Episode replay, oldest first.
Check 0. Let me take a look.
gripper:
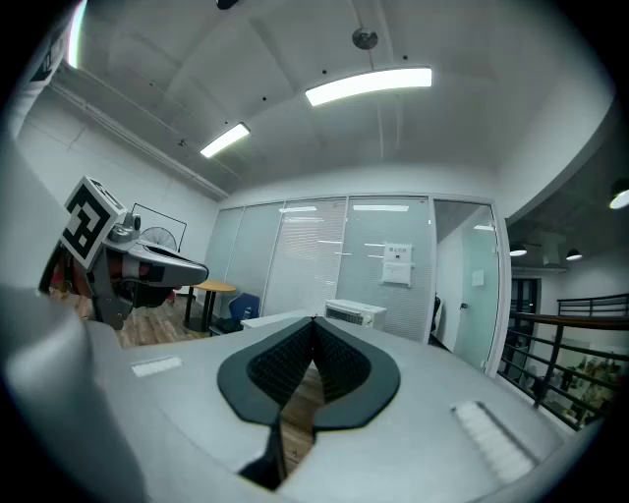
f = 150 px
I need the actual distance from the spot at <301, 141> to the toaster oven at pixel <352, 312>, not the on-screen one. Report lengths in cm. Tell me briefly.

About 297 cm.

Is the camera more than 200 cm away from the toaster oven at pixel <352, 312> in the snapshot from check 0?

No

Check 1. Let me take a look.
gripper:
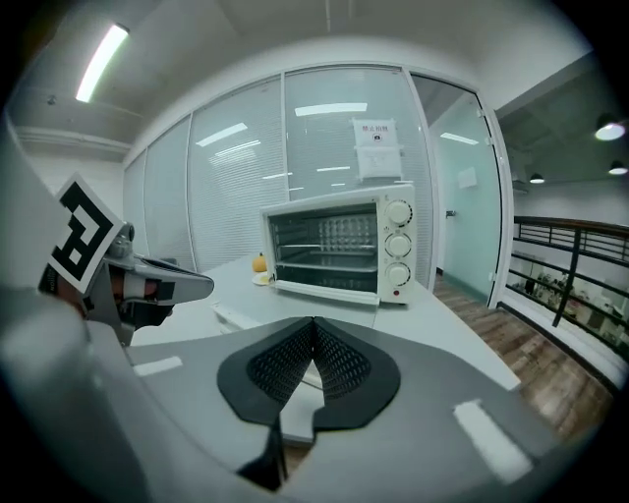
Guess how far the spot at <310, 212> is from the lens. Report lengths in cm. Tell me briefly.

Approximately 39 cm.

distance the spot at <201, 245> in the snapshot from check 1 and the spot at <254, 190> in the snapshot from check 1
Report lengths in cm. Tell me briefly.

It's about 78 cm.

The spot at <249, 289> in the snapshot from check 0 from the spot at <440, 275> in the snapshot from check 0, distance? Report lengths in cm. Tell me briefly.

Roughly 296 cm.

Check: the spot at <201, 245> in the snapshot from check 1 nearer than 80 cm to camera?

No

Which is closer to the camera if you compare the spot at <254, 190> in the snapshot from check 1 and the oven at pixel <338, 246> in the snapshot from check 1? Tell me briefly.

The oven at pixel <338, 246> in the snapshot from check 1 is in front.

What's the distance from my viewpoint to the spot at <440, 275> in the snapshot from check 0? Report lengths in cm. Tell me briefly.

171 cm, roughly.

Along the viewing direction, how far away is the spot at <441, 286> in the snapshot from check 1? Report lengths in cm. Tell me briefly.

About 163 cm.

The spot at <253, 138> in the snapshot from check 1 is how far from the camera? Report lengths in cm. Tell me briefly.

About 100 cm.

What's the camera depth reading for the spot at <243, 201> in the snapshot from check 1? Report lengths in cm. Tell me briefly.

It's about 110 cm away.

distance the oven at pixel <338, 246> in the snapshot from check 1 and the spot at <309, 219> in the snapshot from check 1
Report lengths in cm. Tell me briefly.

17 cm

